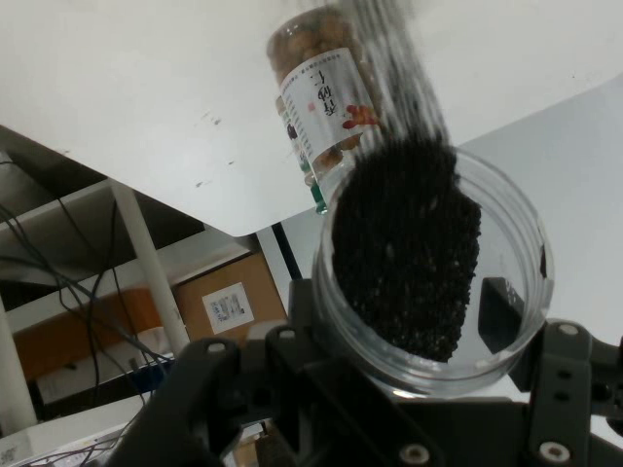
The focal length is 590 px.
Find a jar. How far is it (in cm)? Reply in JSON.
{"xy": [325, 80], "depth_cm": 37.0}
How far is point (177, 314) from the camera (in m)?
1.183
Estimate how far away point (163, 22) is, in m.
0.335
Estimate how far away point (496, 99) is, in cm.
71.2
